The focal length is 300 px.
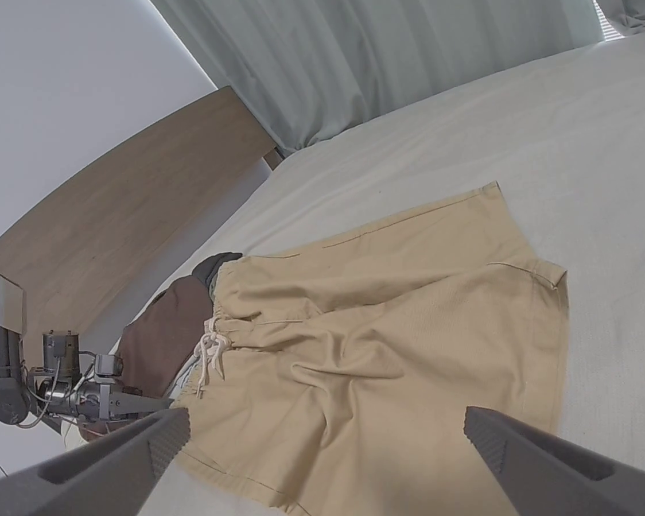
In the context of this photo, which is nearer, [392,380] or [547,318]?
[547,318]

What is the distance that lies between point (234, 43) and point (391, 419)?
149.2 cm

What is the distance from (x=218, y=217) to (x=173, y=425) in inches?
47.17

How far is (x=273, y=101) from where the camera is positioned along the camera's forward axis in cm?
129.7

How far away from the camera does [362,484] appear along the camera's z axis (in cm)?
18.6

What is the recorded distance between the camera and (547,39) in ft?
2.253

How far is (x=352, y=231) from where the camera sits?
0.487m

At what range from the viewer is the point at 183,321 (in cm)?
52.8

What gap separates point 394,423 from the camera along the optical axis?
210 millimetres

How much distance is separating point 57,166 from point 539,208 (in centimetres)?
130.5

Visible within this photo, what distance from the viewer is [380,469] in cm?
18.8

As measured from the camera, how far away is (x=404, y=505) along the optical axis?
0.526 ft

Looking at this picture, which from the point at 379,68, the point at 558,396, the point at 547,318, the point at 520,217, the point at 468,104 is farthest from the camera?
the point at 379,68

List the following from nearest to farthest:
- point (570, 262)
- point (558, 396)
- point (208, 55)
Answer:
point (558, 396)
point (570, 262)
point (208, 55)

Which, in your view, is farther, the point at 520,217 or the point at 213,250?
the point at 213,250

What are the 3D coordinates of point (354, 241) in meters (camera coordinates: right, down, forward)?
(0.050, -0.025, 0.461)

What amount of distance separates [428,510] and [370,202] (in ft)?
1.540

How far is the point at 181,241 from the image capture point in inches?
41.77

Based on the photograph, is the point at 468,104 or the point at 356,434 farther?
the point at 468,104

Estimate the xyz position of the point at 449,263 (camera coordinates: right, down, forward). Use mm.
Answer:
(133, 6, 298)

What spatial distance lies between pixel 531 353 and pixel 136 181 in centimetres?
118.3

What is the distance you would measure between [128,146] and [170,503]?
1.122 meters

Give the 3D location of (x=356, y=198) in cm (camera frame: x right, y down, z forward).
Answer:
(6.8, -11.8, 58.6)
